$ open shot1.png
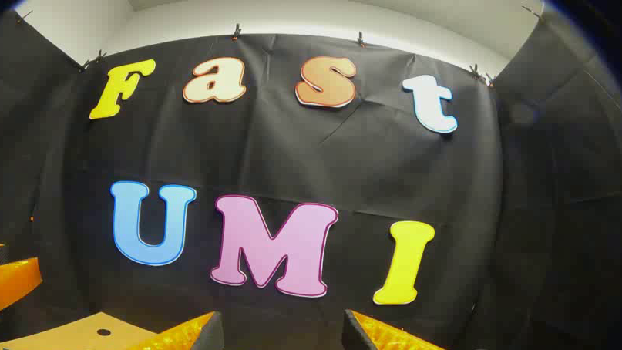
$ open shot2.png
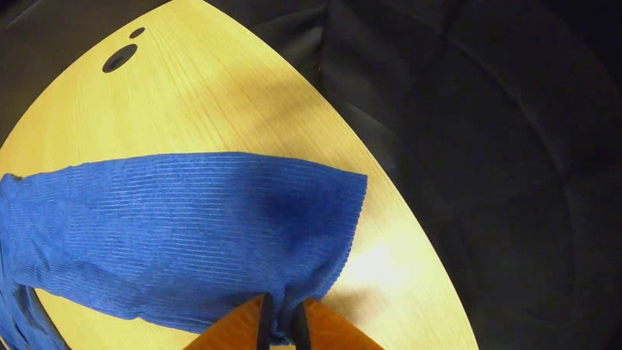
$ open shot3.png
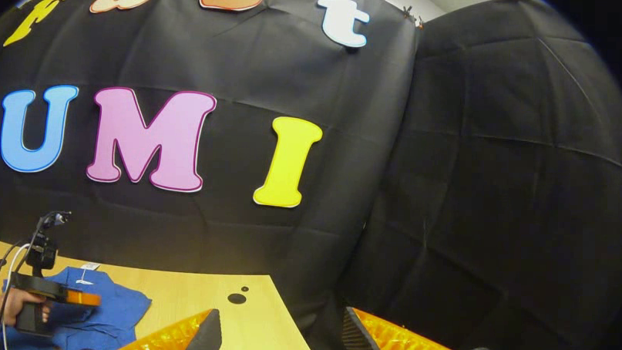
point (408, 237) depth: 734 millimeters
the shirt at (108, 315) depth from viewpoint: 338 millimeters
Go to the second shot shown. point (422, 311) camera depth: 124 millimeters
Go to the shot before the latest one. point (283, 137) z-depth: 164 millimeters
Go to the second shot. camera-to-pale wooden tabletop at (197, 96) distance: 180 millimeters
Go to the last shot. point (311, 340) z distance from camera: 884 millimeters
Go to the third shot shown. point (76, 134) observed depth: 470 millimeters
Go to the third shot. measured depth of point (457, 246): 564 millimeters
